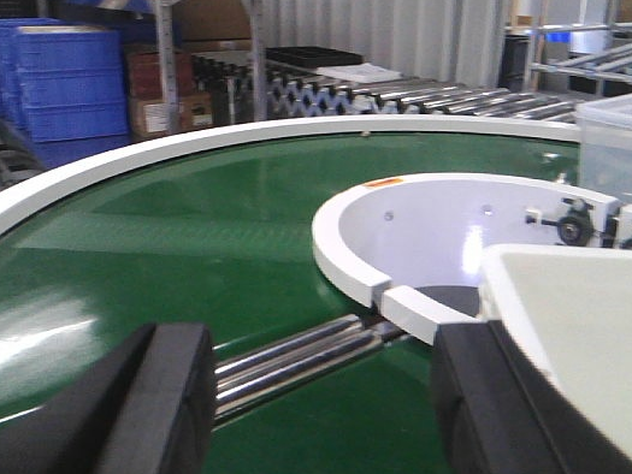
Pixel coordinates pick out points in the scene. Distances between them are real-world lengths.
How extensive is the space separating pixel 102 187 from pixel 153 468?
1.19 meters

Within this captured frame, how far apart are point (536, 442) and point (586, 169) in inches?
47.34

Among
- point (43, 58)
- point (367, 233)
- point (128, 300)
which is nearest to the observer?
point (128, 300)

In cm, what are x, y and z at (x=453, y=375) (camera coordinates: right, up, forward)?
(2.3, -2.4, 10.3)

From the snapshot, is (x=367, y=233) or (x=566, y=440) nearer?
(x=566, y=440)

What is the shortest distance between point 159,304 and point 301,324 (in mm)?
188

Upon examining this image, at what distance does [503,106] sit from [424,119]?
688 mm

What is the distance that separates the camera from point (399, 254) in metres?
1.16

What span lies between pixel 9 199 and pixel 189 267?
386 millimetres

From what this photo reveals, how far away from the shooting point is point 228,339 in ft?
2.31

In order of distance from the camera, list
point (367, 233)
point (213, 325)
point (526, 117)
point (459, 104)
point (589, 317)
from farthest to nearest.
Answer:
point (459, 104), point (526, 117), point (367, 233), point (213, 325), point (589, 317)

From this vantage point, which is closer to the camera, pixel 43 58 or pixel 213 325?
pixel 213 325

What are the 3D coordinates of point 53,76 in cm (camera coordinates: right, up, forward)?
(-125.3, 76.9, 283.5)

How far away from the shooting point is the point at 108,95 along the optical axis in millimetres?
2977

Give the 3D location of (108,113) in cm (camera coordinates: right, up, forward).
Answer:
(-104.9, 62.6, 300.6)

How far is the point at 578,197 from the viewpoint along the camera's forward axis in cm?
107.7

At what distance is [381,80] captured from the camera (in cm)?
274.9

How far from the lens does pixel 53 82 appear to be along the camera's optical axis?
111.94 inches

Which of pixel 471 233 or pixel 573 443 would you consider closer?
pixel 573 443

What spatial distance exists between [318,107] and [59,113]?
1.28m

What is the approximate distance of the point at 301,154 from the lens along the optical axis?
1.44 m

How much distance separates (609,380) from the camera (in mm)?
422

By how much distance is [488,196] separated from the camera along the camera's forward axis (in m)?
1.16
